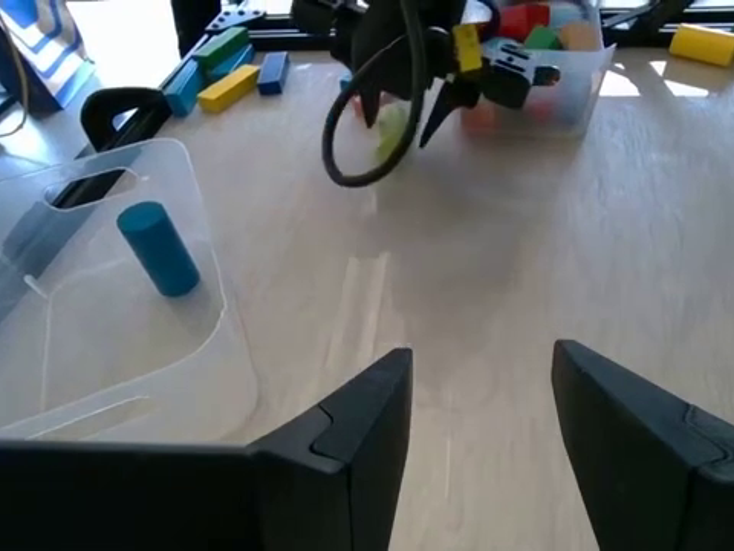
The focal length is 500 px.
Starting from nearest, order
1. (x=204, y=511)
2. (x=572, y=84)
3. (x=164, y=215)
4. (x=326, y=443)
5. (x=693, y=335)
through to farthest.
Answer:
(x=204, y=511) → (x=326, y=443) → (x=693, y=335) → (x=164, y=215) → (x=572, y=84)

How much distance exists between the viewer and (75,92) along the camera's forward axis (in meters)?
2.60

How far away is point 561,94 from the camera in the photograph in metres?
0.41

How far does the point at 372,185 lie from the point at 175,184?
0.18 m

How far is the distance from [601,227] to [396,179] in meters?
0.17

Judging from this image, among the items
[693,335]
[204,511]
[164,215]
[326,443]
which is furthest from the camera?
[164,215]

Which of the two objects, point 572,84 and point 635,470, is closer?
point 635,470

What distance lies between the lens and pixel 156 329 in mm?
347

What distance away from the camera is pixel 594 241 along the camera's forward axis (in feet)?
1.14

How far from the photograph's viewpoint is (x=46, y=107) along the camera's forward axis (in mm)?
2513

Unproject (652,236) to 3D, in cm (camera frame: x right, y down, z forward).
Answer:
(20.8, -2.9, 34.0)

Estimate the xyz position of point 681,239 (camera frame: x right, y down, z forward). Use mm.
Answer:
(228, -26, 335)

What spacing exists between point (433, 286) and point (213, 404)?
157 millimetres

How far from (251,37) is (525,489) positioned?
590mm

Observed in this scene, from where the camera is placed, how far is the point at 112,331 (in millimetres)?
352

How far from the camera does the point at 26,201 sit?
38.0cm

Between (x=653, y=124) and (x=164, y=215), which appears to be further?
(x=653, y=124)

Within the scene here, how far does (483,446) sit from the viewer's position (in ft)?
0.85

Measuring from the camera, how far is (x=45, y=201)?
16.10 inches

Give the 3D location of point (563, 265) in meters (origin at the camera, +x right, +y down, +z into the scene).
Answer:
(0.138, -0.007, 0.335)

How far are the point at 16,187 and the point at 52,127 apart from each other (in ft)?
8.03

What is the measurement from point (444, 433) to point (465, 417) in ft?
0.05

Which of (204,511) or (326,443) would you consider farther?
(326,443)
